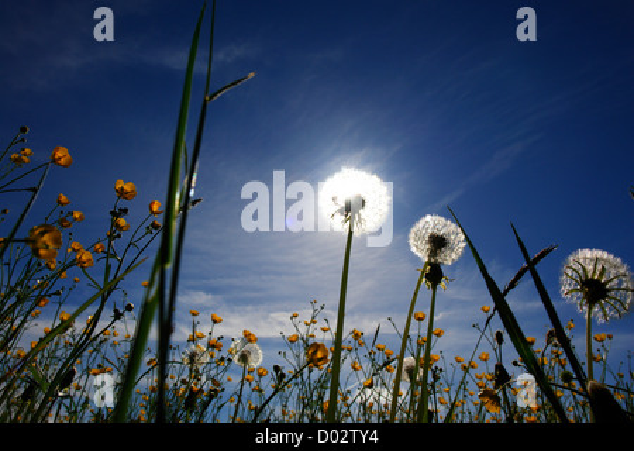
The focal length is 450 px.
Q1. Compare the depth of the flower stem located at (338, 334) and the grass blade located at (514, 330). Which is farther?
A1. The flower stem.

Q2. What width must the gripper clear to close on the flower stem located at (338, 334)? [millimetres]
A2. The flower stem located at (338, 334): about 6 mm.

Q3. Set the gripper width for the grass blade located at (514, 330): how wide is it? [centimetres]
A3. I'd say 0.6 cm.

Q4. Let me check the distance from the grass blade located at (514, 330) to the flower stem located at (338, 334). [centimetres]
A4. About 15.4 cm apart.

